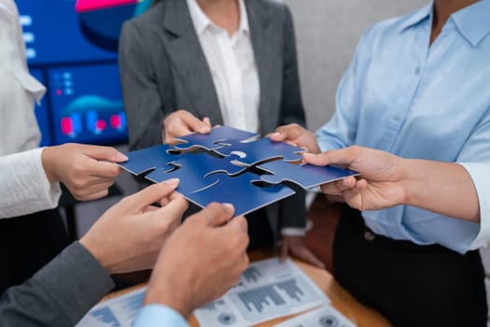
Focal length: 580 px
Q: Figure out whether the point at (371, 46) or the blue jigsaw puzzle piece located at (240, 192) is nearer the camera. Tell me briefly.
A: That would be the blue jigsaw puzzle piece located at (240, 192).
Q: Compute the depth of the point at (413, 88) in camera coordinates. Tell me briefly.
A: 99.0 centimeters, roughly.
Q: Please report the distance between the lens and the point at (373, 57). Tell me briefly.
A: Maybe 108.5 centimeters.
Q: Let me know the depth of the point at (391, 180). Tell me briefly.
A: Somewhere near 87.7 centimeters.
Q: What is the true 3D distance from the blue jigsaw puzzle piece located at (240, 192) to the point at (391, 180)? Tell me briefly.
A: It comes to 24.7 centimeters.
